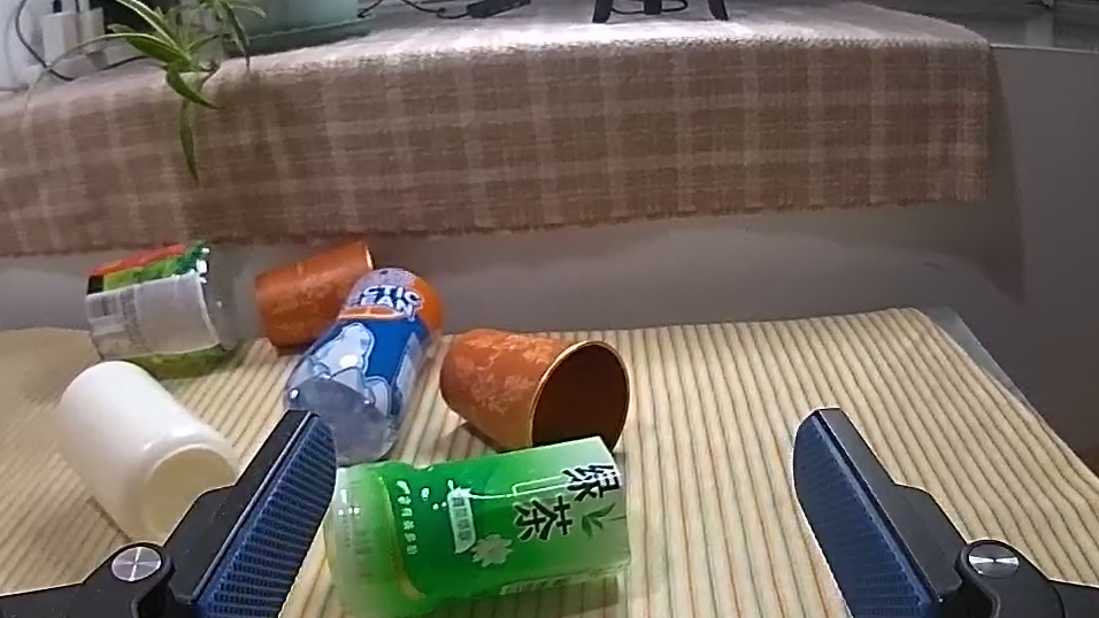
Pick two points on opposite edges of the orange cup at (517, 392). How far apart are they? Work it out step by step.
Real span ≈ 9.9 cm
Edge pixels: (440, 383), (629, 405)
Span in pixels = √((629 - 440)² + (405 - 383)²) = 190 px
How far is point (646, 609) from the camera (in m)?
0.26
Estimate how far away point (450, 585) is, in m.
0.24
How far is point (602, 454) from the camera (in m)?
0.28
